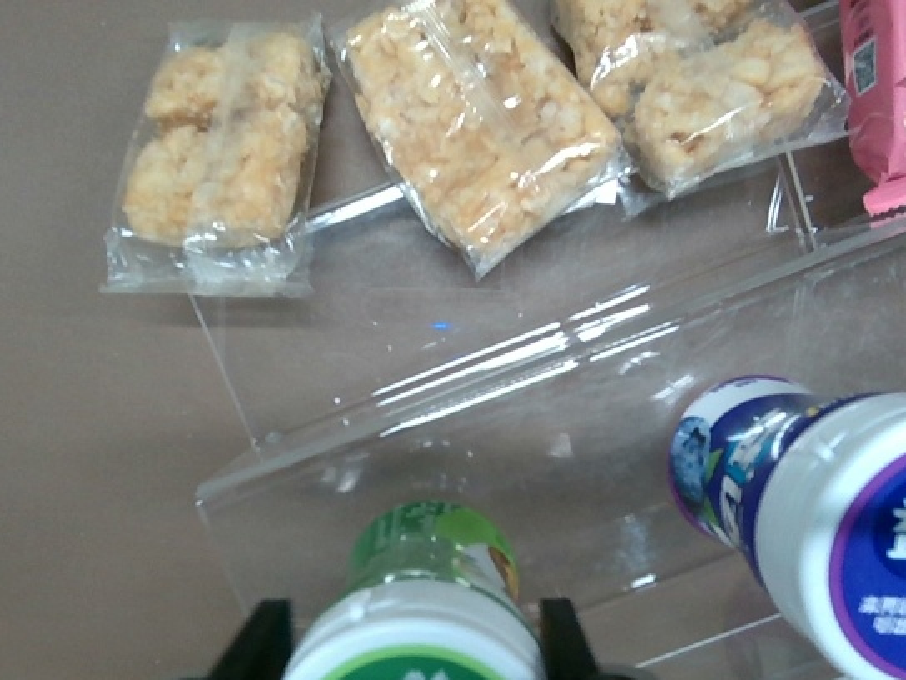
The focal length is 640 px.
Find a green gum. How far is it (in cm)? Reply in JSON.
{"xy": [415, 674], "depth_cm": 11.2}
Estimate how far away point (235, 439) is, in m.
0.279
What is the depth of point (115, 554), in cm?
28.5
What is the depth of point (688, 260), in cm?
26.8
